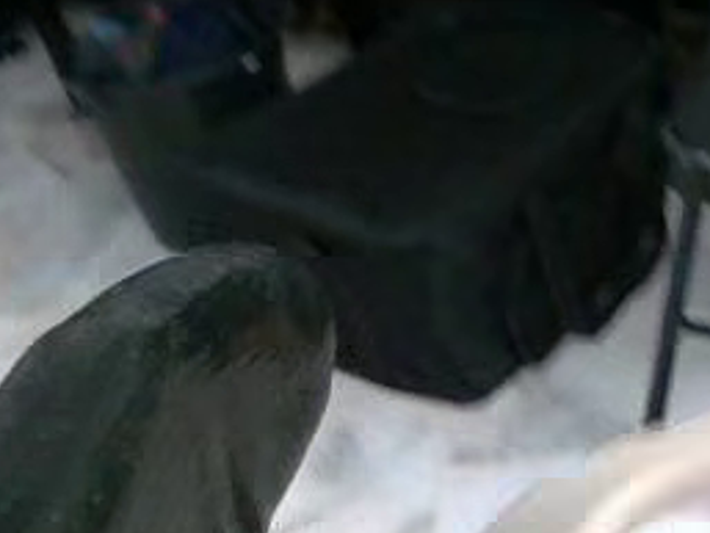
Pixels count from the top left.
What's the depth to the spot at (197, 341)?
Depth: 79 mm.
in the picture how much farther away the spot at (399, 446) is than the spot at (84, 332)
Something like 1032 mm.
Where along the depth axis is the spot at (537, 396), counting from the camera?
1135 mm from the camera.
What distance separates the spot at (512, 376) from the camera?
It's 1159 mm away.
In this picture, how far from the camera is the spot at (357, 520)?
I'd say 1062 mm.
How far does the spot at (285, 277) lie from the point of view of this shot?
104 mm, roughly.
The spot at (512, 376) from the spot at (197, 341), distance?
Approximately 1099 mm.
